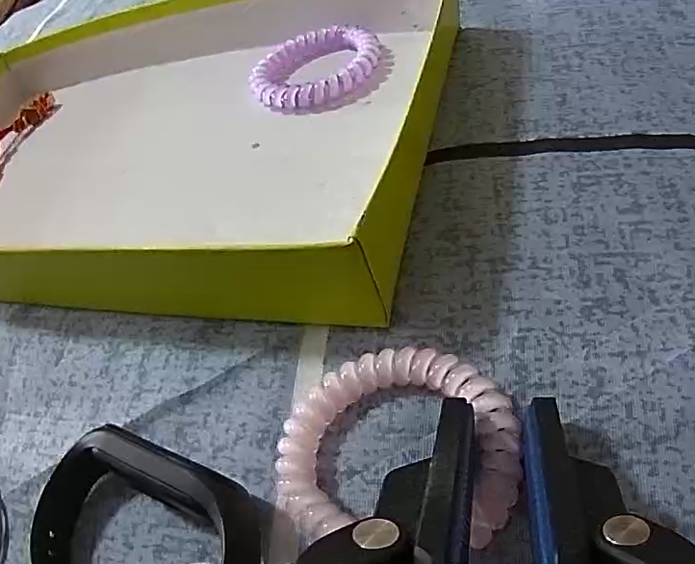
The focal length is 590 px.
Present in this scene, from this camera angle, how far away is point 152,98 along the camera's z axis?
0.254 m

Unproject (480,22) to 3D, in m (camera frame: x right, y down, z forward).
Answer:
(0.051, -0.108, 0.226)

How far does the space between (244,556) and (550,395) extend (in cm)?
7.5

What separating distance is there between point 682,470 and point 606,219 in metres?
0.072

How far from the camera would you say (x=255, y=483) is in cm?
13.4

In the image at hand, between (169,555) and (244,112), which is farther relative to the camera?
(244,112)

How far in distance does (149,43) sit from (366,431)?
0.230 m

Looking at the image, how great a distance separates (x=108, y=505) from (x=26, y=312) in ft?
0.282

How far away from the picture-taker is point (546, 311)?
0.137 metres

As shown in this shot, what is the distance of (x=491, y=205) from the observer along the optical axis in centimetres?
16.2

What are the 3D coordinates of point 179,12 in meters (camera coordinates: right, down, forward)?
(-0.086, -0.124, 0.255)

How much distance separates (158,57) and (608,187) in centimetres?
22.6

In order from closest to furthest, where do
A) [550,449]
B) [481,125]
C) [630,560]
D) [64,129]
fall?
[630,560], [550,449], [481,125], [64,129]

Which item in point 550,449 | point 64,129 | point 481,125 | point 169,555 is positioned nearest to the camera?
point 550,449

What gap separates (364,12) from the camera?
0.232 meters

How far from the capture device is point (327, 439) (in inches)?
5.33

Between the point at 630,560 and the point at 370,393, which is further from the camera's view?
the point at 370,393

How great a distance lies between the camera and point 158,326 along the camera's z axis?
17.0 centimetres

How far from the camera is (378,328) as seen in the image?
0.149 m

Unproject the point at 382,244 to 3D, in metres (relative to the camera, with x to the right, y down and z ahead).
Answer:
(0.008, -0.009, 0.139)

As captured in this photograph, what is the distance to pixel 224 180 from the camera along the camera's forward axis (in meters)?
0.200

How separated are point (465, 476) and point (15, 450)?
14.3 centimetres
